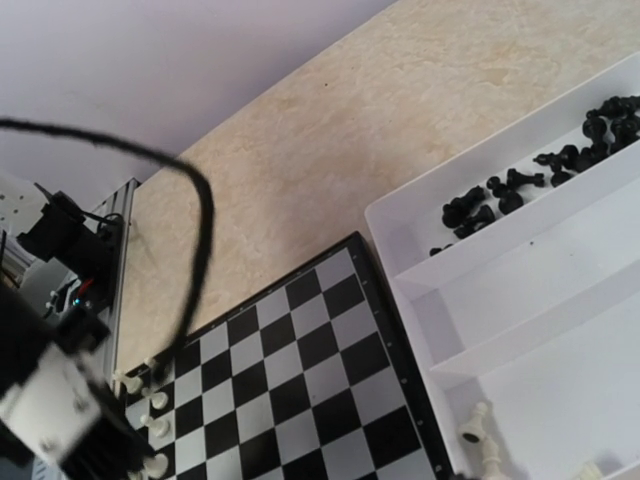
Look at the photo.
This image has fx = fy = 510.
farther from camera: the spot at x=402, y=74 or the spot at x=147, y=24?
Options: the spot at x=147, y=24 | the spot at x=402, y=74
the spot at x=147, y=24

What depth would a depth sensor at the camera report for the spot at x=45, y=60?
Options: 73.0 centimetres | 35.6 centimetres
73.0 centimetres

Say which is nearer to the lens: the spot at x=261, y=304 or the spot at x=545, y=220.
Options: the spot at x=261, y=304 | the spot at x=545, y=220
the spot at x=545, y=220

Could you check which is nearer to the camera, the spot at x=466, y=185 or the spot at x=223, y=51?
Options: the spot at x=466, y=185 | the spot at x=223, y=51
the spot at x=466, y=185

Calculate the distance from the spot at x=261, y=304 to the spot at x=223, y=51.
Options: 49.9 centimetres | 29.1 centimetres
49.9 centimetres

Compute the norm of the vector from the spot at x=545, y=220 to the spot at x=147, y=24.
Options: 583.5 centimetres | 281.4 centimetres | 65.4 centimetres | 135.7 centimetres
65.4 centimetres

